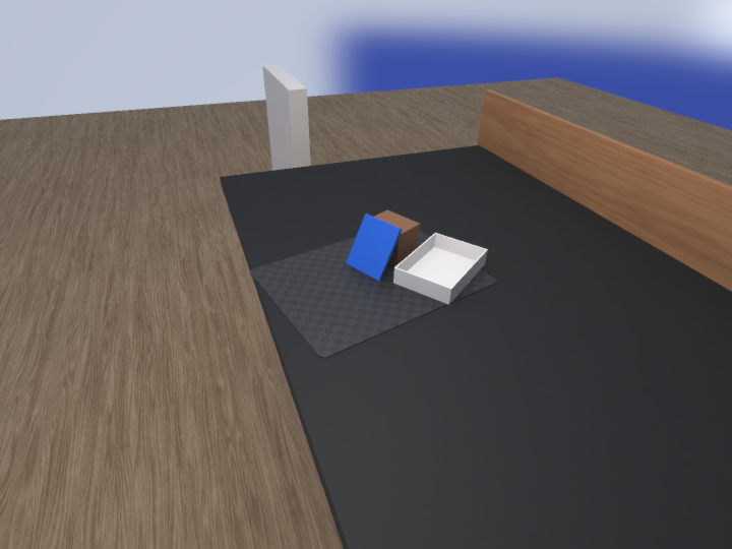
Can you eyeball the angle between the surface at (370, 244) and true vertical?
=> 31°.
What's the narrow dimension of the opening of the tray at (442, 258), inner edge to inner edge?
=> 12.6 centimetres.
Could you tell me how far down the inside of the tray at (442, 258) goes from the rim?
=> 3.6 centimetres.
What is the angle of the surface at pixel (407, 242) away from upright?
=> 0°.
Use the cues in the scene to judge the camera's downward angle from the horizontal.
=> 34°.
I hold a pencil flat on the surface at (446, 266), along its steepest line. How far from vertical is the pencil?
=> 90°.
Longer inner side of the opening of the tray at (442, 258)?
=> 18.1 centimetres.
